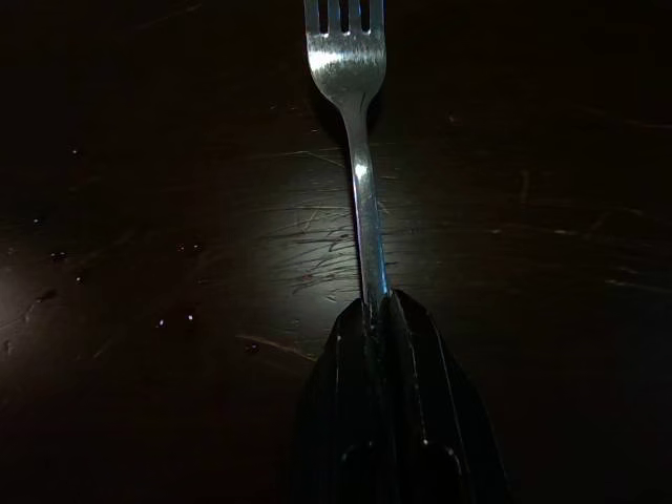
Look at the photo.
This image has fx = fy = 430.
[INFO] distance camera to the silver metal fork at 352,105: 11.7 cm
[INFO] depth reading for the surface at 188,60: 13.4 cm
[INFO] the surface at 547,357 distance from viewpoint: 10.9 cm
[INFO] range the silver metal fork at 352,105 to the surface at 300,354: 6.8 cm
